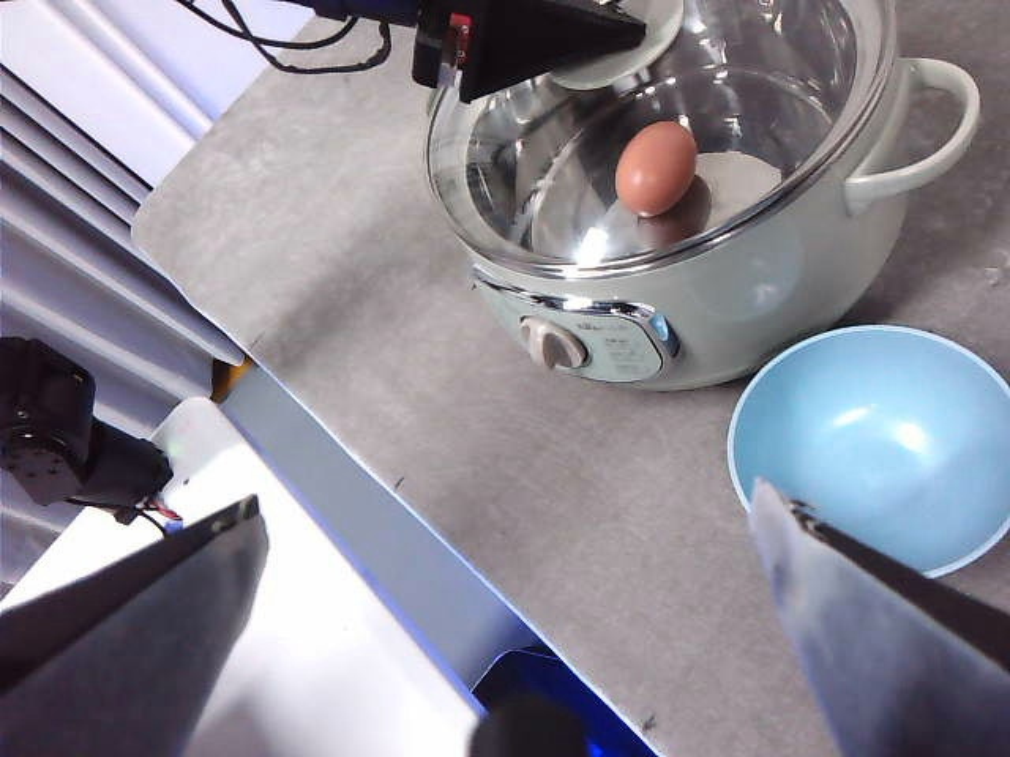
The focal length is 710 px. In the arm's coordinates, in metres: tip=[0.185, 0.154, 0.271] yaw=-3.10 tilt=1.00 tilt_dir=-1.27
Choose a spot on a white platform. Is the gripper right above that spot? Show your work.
White platform: pixel (317, 633)
Spot straight below the gripper: (717, 715)
Gap right in the image ≈ -0.243 m
Gap up in the image ≈ 0.060 m
Image right, in the arm's axes = (cos(yaw), sin(yaw)) = (cos(-3.10), sin(-3.10)) = (-0.999, -0.042)
Image up, in the arm's axes = (-sin(yaw), cos(yaw)) = (0.042, -0.999)
Move = gap right × image right + gap up × image up = -0.243 × (-0.999, -0.042) + 0.060 × (0.042, -0.999) = (0.245, -0.050) m
New position = tip + move = (0.185, 0.154) + (0.245, -0.050) = (0.430, 0.104) m
Length of the move = √(0.245² + (-0.050)²) = 0.250 m
Lined up (within 0.02 m)? 0.250 ≥ 0.02, so no
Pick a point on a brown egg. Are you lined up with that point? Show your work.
Brown egg: pixel (655, 167)
Spot straight below the gripper: (717, 715)
Gap right in the image ≈ 0.020 m (measured in the arm's xy plane; from this camera angle, the point appears left of the landing spot)
Gap up in the image ≈ 0.264 m
Image right, in the arm's axes = (cos(yaw), sin(yaw)) = (cos(-3.10), sin(-3.10)) = (-0.999, -0.042)
Image up, in the arm's axes = (-sin(yaw), cos(yaw)) = (0.042, -0.999)
Move = gap right × image right + gap up × image up = 0.020 × (-0.999, -0.042) + 0.264 × (0.042, -0.999) = (-0.009, -0.265) m
New position = tip + move = (0.185, 0.154) + (-0.009, -0.265) = (0.176, -0.111) m
Length of the move = √((-0.009)² + (-0.265)²) = 0.265 m
Lined up (within 0.02 m)? 0.265 ≥ 0.02, so no
